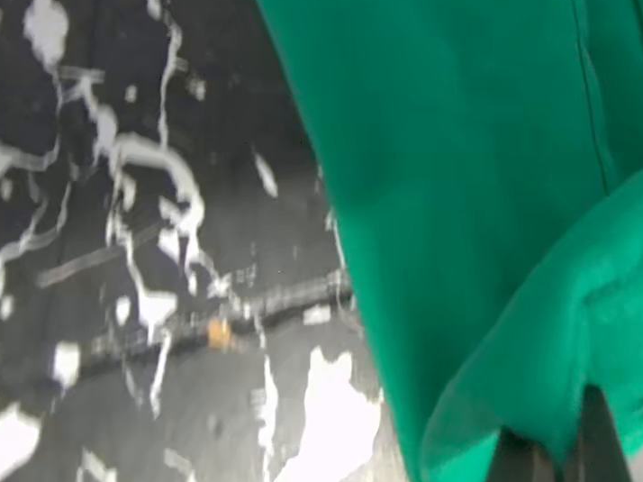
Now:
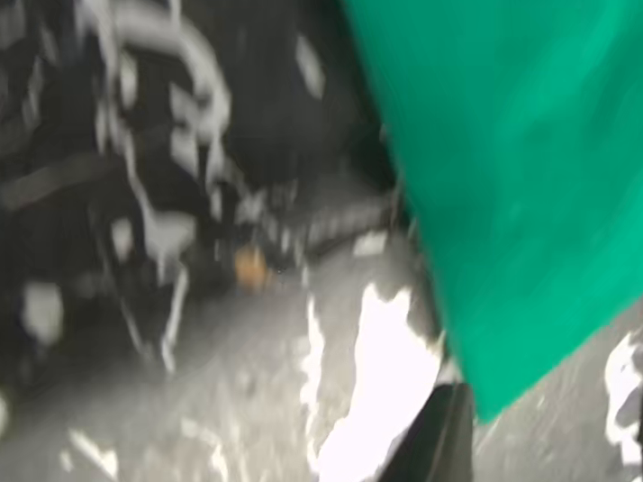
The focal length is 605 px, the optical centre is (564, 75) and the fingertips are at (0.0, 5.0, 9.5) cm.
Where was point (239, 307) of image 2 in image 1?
[210, 363]
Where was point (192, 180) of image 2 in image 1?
[174, 265]
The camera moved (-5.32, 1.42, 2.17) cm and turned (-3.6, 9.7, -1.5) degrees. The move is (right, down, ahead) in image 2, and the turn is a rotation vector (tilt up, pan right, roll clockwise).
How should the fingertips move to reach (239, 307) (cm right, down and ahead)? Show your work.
In image 1: (210, 363)
Lens distortion: small
Corrected for the turn = (210, 363) rotated by (3.6, -9.7, 1.5) degrees = (61, 339)
Disparity in x = 61 - 239 = -178 px
Pixels from centre = 61 - 564 = -503 px
Depth = (focal length * move right - pixels from centre * move ahead) / disparity = (605 * (-5.32) - (-503) * 2.17) / (-178) = (-3218.6 - (-1091.51)) / (-178) = -2127.09 / (-178) = 11.9 cm
Right of the camera ≈ -6.3 cm
Down from the camera ≈ 4.3 cm
From the fingertips = (right, down, depth) - fingertips = (-6.3, 4.3, 11.9) - (0.0, 5.0, 9.5) = (-6.3, -0.7, 2.4) cm
Between the fingers? no
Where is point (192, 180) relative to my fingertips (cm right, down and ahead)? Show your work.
In image 1: (174, 265)
Lens distortion: small
Corrected for the turn = (174, 265) rotated by (3.6, -9.7, 1.5) degrees = (14, 234)
Disparity in x = 14 - 192 = -178 px
Pixels from centre = 14 - 564 = -550 px
Depth = (focal length * move right - pixels from centre * move ahead) / disparity = (605 * (-5.32) - (-550) * 2.17) / (-178) = (-3218.6 - (-1193.5)) / (-178) = -2025.1 / (-178) = 11.4 cm
Right of the camera = (x - centre x) * depth / focal length = (192 - 564) * 11.4 / 605 = -7.0 cm
Down from the camera = (y - centre y) * depth / focal length = (180 - 75) * 11.4 / 605 = 2.0 cm
From the fingertips = (right, down, depth) - fingertips = (-7.0, 2.0, 11.4) - (0.0, 5.0, 9.5) = (-7.0, -3.0, 1.9) cm
Between the fingers? no
